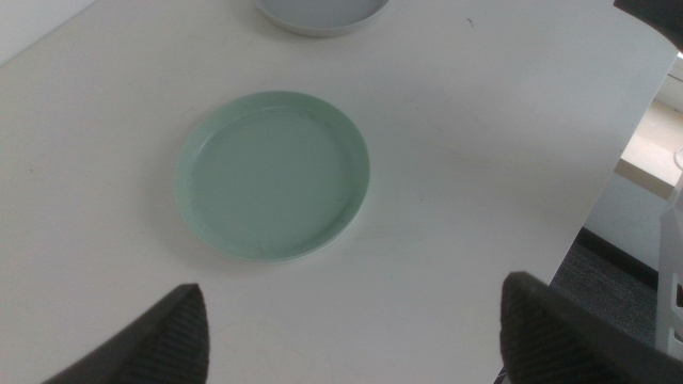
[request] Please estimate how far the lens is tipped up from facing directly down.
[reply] 31 deg.
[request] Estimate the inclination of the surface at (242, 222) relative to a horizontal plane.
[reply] 4 deg.
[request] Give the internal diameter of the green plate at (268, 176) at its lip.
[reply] 19 cm.
